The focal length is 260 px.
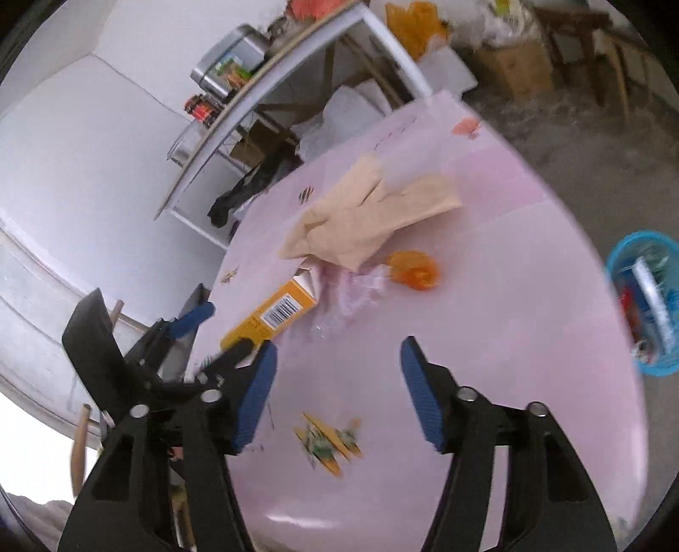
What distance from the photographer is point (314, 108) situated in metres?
1.339

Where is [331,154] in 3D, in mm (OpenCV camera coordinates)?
(-14, -247, 470)

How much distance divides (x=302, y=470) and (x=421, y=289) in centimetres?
16.9

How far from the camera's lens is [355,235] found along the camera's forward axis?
0.614ft

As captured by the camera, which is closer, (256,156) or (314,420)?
(314,420)

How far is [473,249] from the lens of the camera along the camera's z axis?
17.1 cm

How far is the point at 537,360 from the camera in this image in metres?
0.106

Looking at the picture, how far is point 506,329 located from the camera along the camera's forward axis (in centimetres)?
12.8

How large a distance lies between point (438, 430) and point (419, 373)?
26mm

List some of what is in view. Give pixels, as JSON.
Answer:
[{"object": "blue basket", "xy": [645, 301]}]

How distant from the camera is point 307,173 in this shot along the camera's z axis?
49.9 centimetres

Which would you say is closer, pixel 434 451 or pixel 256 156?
pixel 434 451

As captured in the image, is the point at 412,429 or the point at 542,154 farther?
the point at 542,154

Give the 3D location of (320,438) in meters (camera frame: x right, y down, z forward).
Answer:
(-0.014, 0.120, 0.171)

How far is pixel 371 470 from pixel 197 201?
1.610 m

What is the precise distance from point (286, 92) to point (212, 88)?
1204 millimetres

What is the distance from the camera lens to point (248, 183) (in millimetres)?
1062

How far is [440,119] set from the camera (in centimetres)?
28.6
